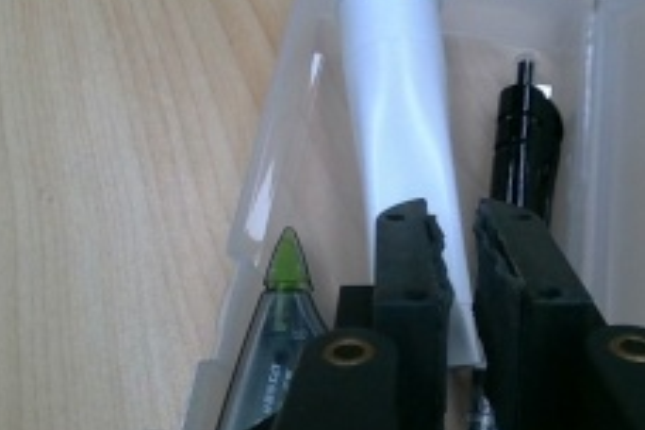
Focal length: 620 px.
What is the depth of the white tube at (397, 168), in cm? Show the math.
Physical size ≈ 1.7 cm
Opposite edges: (364, 173), (453, 162)
Size in pixels = √((453 − 364)² + (173 − 162)²) = 90 px
Depth = focal length × physical size / size in pixels = 620 × 1.7 / 90 = 11.7 cm
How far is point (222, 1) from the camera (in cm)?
16.9
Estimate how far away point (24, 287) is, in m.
0.141
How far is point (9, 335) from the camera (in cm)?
13.7
